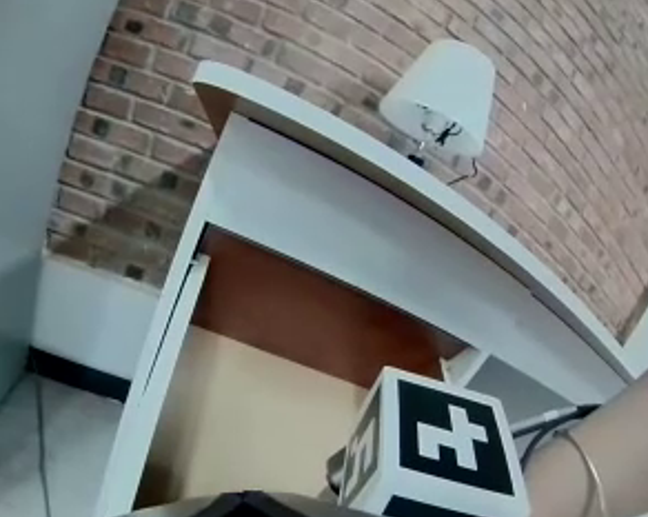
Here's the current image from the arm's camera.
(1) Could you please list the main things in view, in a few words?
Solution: Lamp, white furniture with open drawer, brick wall, marker cube, part of an arm
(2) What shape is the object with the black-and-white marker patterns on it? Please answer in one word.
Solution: Cube
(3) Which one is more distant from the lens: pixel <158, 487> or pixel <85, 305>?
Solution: Pixel <85, 305> is the farther one.
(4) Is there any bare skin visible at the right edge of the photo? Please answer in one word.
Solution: Yes
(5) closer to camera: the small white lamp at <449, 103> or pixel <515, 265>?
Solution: Should be pixel <515, 265>.
